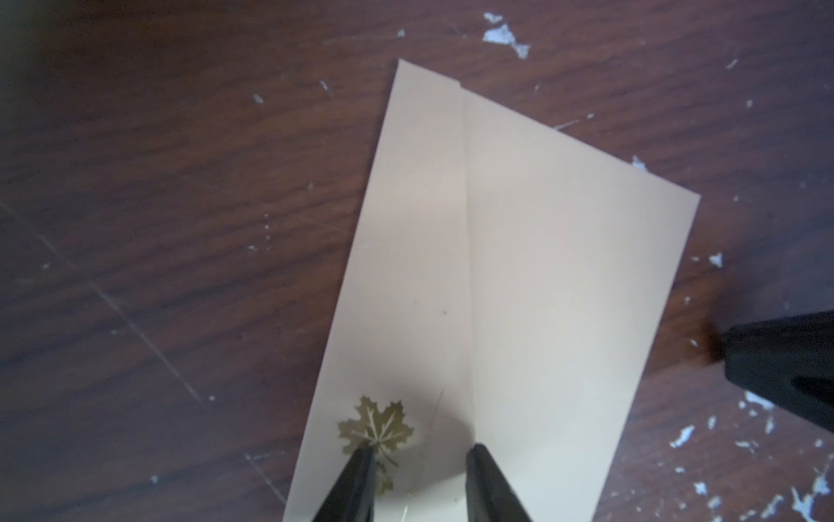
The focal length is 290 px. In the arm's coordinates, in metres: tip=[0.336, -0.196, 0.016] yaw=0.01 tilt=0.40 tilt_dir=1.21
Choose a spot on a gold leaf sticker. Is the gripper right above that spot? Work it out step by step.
Gold leaf sticker: pixel (377, 429)
Where the gripper would land: (417, 434)
Gap right in the image ≈ -0.012 m
Gap up in the image ≈ 0.004 m
Image right, in the arm's axes = (cos(yaw), sin(yaw)) = (cos(0.01), sin(0.01)) = (1.000, 0.010)
Image up, in the arm's axes = (-sin(yaw), cos(yaw)) = (-0.010, 1.000)
Move = gap right · image right + gap up · image up = -0.012 · (1.000, 0.010) + 0.004 · (-0.010, 1.000) = (-0.012, 0.004) m
Goal = tip + move = (0.336, -0.196) + (-0.012, 0.004) = (0.324, -0.192) m
Distance to move = √((-0.012)² + 0.004²) = 0.013 m
Lined up (within 0.02 m)? 0.013 < 0.02, so yes
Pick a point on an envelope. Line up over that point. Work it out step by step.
Envelope: pixel (519, 271)
Where the gripper would land: (417, 434)
Gap right in the image ≈ 0.033 m
Gap up in the image ≈ 0.050 m
Image right, in the arm's axes = (cos(yaw), sin(yaw)) = (cos(0.01), sin(0.01)) = (1.000, 0.010)
Image up, in the arm's axes = (-sin(yaw), cos(yaw)) = (-0.010, 1.000)
Move = gap right · image right + gap up · image up = 0.033 · (1.000, 0.010) + 0.050 · (-0.010, 1.000) = (0.033, 0.050) m
Goal = tip + move = (0.336, -0.196) + (0.033, 0.050) = (0.369, -0.146) m
Distance to move = √(0.033² + 0.050²) = 0.060 m
Lined up already (within 0.02 m)? 0.060 ≥ 0.02, so no
